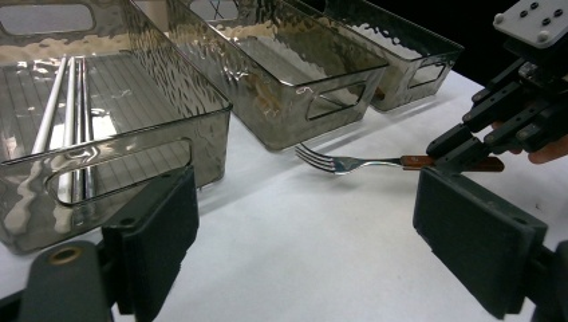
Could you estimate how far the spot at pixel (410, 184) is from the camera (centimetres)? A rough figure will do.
30 centimetres
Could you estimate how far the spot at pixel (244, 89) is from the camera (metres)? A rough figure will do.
0.29 metres
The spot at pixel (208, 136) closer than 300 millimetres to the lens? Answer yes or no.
Yes
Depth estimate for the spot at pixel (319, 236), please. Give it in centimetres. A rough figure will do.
23 centimetres
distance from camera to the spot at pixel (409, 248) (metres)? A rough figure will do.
0.24 metres
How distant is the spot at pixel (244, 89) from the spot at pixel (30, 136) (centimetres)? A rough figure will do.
19 centimetres
